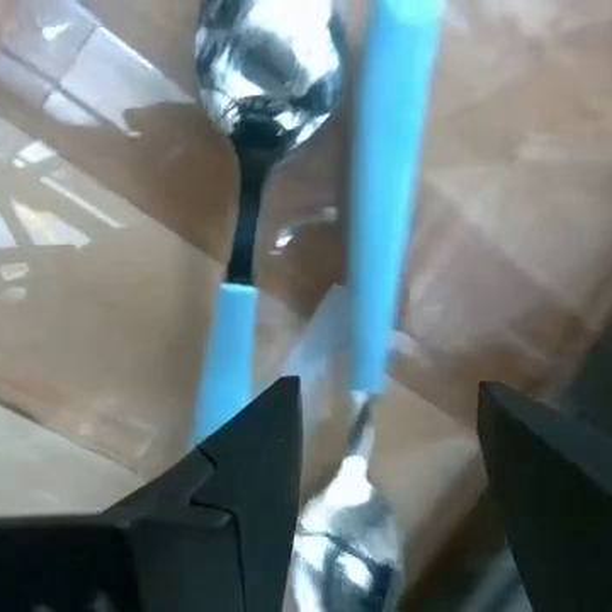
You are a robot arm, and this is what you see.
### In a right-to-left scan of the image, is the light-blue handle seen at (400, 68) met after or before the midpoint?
before

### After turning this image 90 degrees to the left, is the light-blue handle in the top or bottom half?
top

